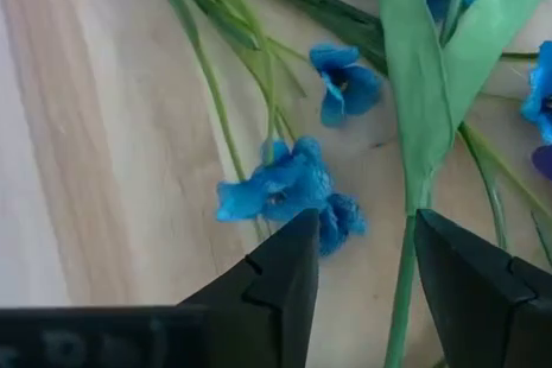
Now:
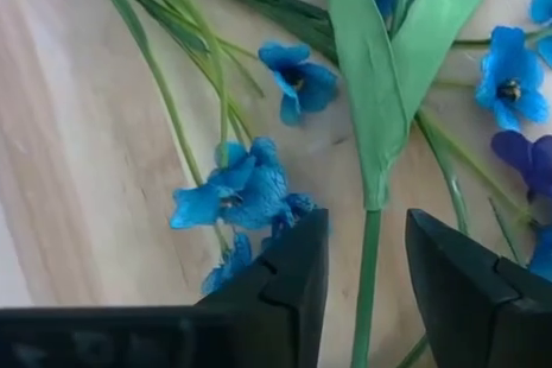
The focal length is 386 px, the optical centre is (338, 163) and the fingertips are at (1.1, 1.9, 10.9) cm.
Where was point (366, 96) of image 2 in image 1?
[413, 102]
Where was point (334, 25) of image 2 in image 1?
[385, 31]
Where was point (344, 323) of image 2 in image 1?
[375, 326]
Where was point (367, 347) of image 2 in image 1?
[401, 349]
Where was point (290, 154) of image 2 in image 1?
[331, 155]
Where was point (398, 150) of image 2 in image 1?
[443, 157]
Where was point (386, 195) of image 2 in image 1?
[428, 201]
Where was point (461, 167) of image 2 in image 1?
[501, 179]
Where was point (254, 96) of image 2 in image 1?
[296, 96]
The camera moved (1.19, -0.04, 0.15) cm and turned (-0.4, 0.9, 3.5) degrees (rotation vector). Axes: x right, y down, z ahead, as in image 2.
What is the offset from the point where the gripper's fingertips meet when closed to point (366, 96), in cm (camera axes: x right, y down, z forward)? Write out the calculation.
Same point in image 1: (413, 102)
Lens distortion: small
Without the rotation = (413, 102) rotated by (0.4, -0.9, -3.5) degrees = (403, 95)
Shift in x = 403 - 366 = 37 px
Pixels from centre = 403 - 338 = 65 px
Depth = (focal length * move right - pixels from centre * move ahead) / shift = (386 * 1.19 - 65 * 0.15) / 37 = (459.34 - 9.75) / 37 = 449.59 / 37 = 12.2 cm
Right of the camera = (x - centre x) * depth / focal length = (366 - 338) * 12.2 / 386 = 0.9 cm
Down from the camera = (y - centre y) * depth / focal length = (96 - 163) * 12.2 / 386 = -2.1 cm
From the fingertips = (right, down, depth) - fingertips = (0.9, -2.1, 12.2) - (1.1, 1.9, 10.9) = (-0.2, -4.0, 1.3) cm
Between the fingers? no
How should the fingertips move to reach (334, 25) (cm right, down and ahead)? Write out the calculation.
Same point in image 1: (385, 31)
Lens distortion: small
Without the rotation = (385, 31) rotated by (0.4, -0.9, -3.5) degrees = (371, 26)
Shift in x = 371 - 334 = 37 px
Pixels from centre = 371 - 338 = 33 px
Depth = (focal length * move right - pixels from centre * move ahead) / shift = (386 * 1.19 - 33 * 0.15) / 37 = (459.34 - 4.95) / 37 = 454.39 / 37 = 12.3 cm
Right of the camera = (x - centre x) * depth / focal length = (334 - 338) * 12.3 / 386 = -0.1 cm
Down from the camera = (y - centre y) * depth / focal length = (25 - 163) * 12.3 / 386 = -4.4 cm
From the fingertips = (right, down, depth) - fingertips = (-0.1, -4.4, 12.3) - (1.1, 1.9, 10.9) = (-1.2, -6.3, 1.4) cm
Between the fingers? no
